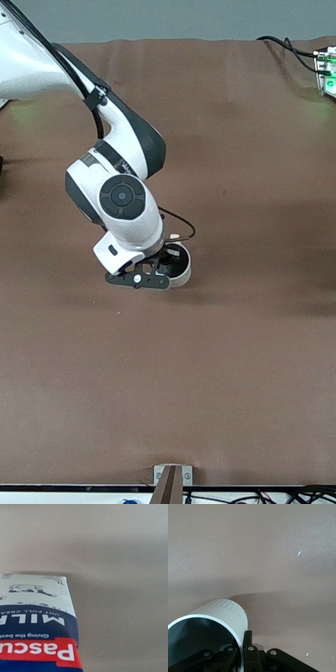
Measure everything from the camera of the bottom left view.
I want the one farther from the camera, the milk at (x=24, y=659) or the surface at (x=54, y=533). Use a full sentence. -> Checking the milk at (x=24, y=659) against the surface at (x=54, y=533), the farther from the camera turns out to be the surface at (x=54, y=533).
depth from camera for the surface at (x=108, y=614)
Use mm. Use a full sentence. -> The surface at (x=108, y=614) appears at a camera distance of 377 millimetres.
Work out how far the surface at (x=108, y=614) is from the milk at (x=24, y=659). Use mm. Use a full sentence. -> Taking depth into account, the surface at (x=108, y=614) and the milk at (x=24, y=659) are 257 millimetres apart.
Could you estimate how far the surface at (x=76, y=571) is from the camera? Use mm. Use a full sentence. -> In this image, the depth of the surface at (x=76, y=571) is roughly 356 millimetres.
